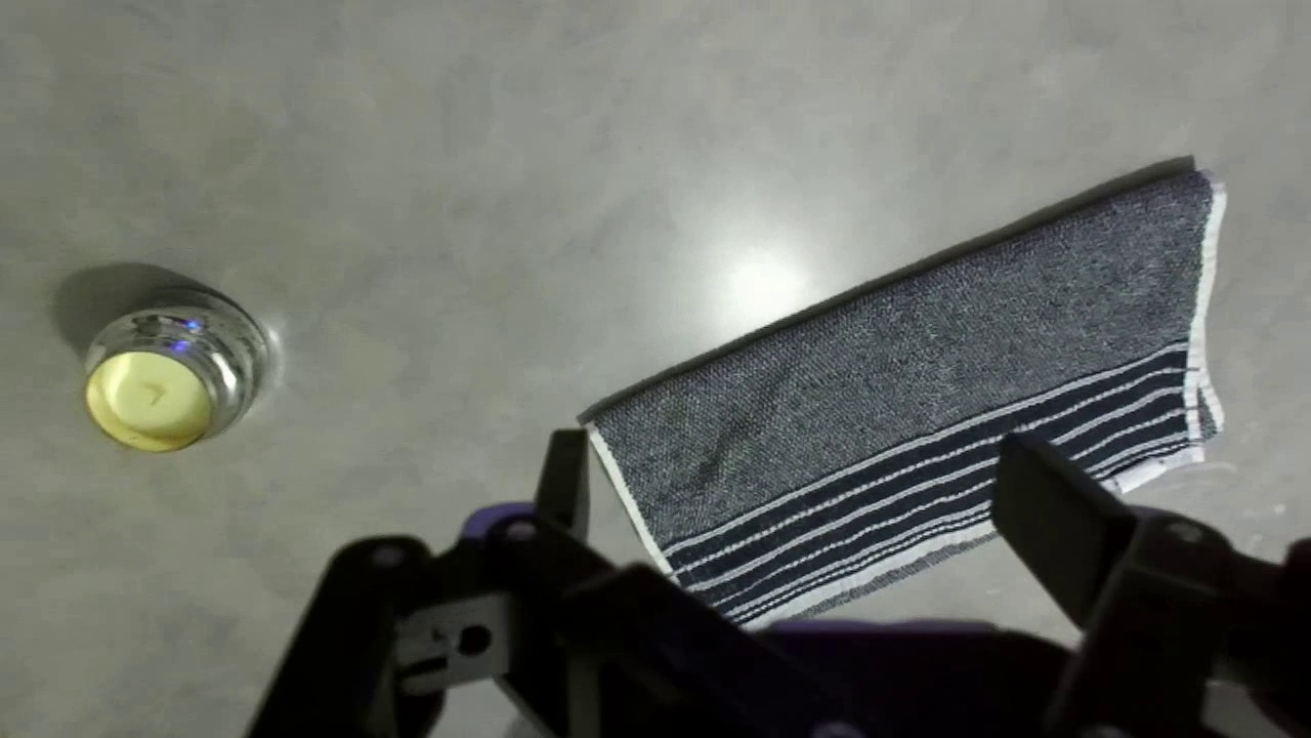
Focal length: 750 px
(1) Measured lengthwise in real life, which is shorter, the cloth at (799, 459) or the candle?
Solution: candle
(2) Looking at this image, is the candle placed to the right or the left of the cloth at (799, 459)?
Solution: left
